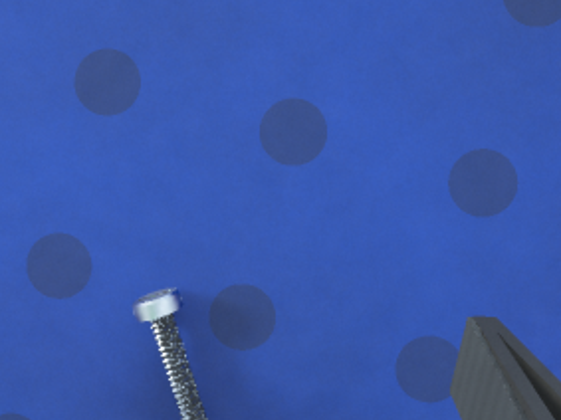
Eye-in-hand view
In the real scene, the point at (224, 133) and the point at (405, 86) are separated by 0.029 metres, point to point.
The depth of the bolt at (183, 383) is 0.107 metres.
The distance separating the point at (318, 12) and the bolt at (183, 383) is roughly 0.061 metres.
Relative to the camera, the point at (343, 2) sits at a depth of 0.109 metres.
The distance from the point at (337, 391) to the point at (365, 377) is 0.005 metres.
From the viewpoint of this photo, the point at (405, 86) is 0.111 metres away.
